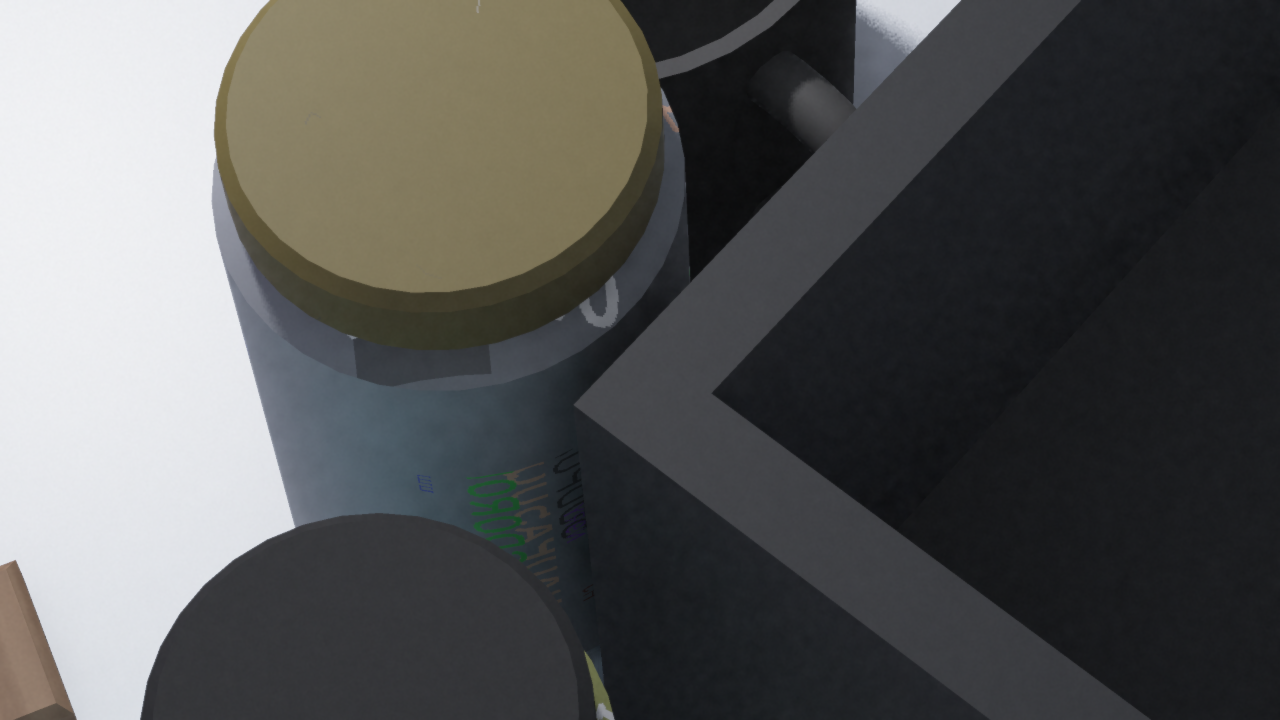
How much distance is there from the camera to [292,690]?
1.628 feet

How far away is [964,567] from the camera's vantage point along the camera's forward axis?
62.9cm

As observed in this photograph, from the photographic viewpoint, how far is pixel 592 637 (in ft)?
2.027

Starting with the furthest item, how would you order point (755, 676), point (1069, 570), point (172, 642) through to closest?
point (1069, 570) > point (755, 676) > point (172, 642)

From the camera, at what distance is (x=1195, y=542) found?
0.630 metres

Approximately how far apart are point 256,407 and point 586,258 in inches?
5.76

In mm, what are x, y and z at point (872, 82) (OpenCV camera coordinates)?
(42, -50, 677)

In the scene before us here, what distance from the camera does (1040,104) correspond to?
1.824 feet

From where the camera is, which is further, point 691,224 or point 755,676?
point 691,224

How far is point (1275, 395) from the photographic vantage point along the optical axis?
2.107 feet

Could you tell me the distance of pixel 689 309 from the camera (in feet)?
1.708

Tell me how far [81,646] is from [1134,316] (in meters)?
0.187

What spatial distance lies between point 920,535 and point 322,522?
0.153 metres

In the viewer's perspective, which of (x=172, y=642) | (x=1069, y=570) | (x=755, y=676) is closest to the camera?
(x=172, y=642)

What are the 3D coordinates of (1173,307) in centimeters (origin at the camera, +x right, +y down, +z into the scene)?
(9.2, -0.9, 65.1)

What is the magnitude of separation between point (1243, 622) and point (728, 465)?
14.6 centimetres

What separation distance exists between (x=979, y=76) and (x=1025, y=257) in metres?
0.067

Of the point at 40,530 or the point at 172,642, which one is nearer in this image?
the point at 172,642

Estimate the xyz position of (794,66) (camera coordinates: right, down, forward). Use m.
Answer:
(0.025, -0.047, 0.601)

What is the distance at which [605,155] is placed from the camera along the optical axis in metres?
0.524

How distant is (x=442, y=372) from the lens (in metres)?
0.530

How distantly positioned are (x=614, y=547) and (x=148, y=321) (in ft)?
0.471

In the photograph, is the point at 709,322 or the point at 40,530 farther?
the point at 40,530
